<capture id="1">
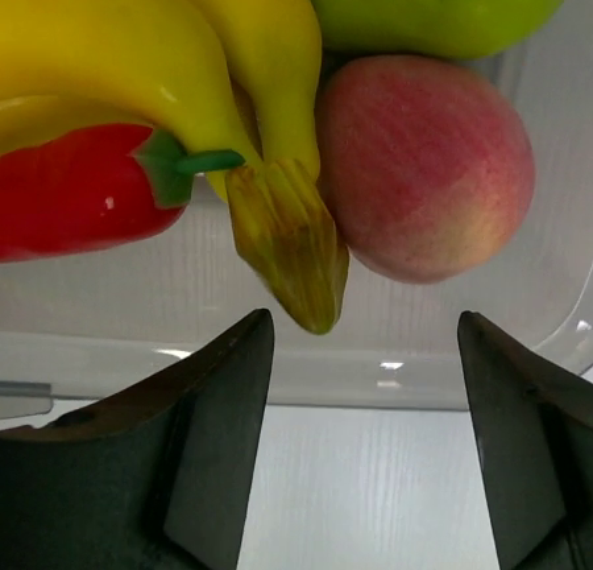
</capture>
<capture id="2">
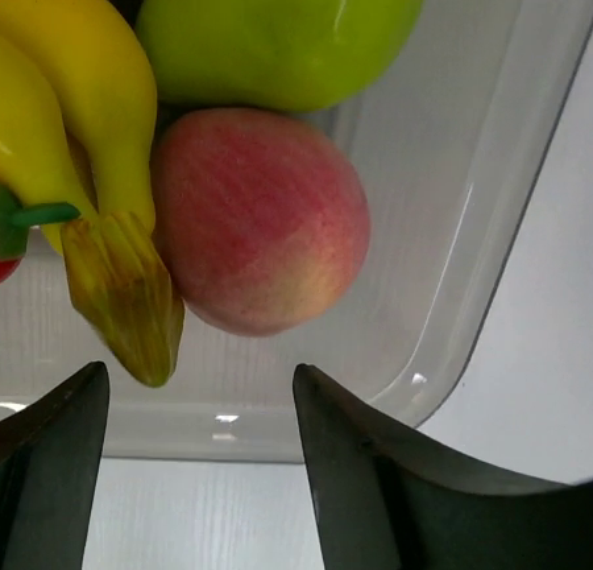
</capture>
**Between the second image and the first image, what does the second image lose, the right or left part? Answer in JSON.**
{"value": "left"}

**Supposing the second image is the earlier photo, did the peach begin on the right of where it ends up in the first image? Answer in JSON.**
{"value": "no"}

